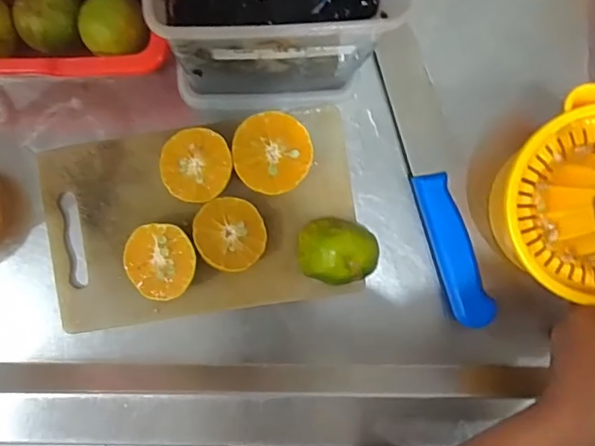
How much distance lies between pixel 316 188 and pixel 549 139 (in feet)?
0.55

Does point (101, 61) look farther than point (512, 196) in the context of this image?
No

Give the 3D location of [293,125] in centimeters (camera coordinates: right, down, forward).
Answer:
(-0.4, -7.1, 36.0)

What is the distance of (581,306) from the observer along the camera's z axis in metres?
0.35

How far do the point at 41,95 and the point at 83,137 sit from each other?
47mm

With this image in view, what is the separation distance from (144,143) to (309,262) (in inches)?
6.29

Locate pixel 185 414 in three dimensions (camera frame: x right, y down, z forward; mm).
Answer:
(-87, 148, 366)

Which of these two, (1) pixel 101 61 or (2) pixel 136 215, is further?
(2) pixel 136 215

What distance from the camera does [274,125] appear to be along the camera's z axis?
1.172 ft

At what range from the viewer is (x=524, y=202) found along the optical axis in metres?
0.37

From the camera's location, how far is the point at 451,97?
405 millimetres

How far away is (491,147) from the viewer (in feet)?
1.36

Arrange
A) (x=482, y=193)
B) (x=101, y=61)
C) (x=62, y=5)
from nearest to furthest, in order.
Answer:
1. (x=101, y=61)
2. (x=62, y=5)
3. (x=482, y=193)

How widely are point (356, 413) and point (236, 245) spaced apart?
0.18m

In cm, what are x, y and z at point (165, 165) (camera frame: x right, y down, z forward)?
(-9.8, -4.3, 35.3)

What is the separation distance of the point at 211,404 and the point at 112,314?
4.17 inches

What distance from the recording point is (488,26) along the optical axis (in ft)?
1.33

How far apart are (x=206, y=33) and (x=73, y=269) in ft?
0.75

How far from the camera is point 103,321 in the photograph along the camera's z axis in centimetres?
37.6

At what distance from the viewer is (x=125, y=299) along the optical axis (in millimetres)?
372

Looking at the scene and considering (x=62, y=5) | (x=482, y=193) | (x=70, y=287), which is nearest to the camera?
(x=62, y=5)

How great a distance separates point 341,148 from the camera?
0.39m
